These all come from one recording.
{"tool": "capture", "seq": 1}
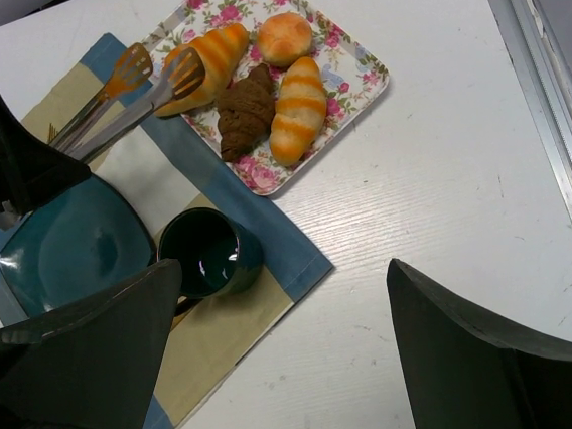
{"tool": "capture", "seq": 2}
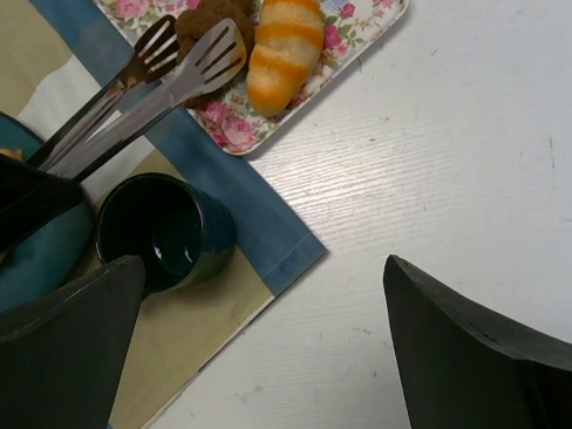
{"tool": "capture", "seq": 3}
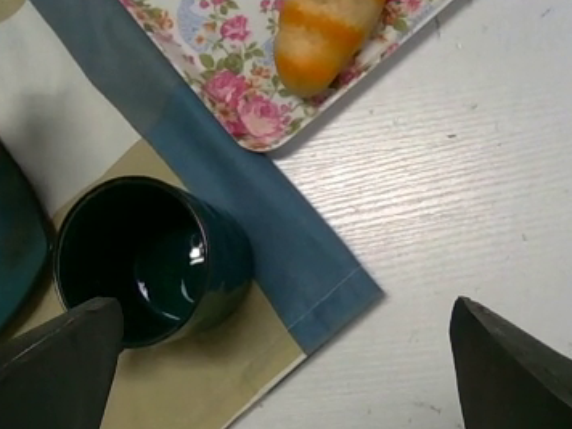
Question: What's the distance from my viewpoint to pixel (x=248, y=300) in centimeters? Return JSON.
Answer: {"estimate_cm": 39.2}

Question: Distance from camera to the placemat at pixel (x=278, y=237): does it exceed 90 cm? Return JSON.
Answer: {"estimate": false}

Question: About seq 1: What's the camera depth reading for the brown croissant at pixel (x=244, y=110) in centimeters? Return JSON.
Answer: {"estimate_cm": 45.2}

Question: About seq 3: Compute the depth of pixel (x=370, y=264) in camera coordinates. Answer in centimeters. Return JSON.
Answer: {"estimate_cm": 38.1}

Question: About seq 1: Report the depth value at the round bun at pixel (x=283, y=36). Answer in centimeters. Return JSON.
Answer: {"estimate_cm": 47.0}

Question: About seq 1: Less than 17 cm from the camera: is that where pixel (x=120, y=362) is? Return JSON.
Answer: {"estimate": true}

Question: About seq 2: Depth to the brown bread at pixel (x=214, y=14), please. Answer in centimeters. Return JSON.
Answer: {"estimate_cm": 38.9}

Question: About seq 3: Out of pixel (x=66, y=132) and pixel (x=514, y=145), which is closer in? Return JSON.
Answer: {"estimate": "pixel (x=514, y=145)"}

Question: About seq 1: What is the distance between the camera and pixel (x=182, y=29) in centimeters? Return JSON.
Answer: {"estimate_cm": 55.7}

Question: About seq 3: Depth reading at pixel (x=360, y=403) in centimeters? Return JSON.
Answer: {"estimate_cm": 37.3}

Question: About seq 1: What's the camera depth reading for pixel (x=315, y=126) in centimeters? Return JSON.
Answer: {"estimate_cm": 45.3}

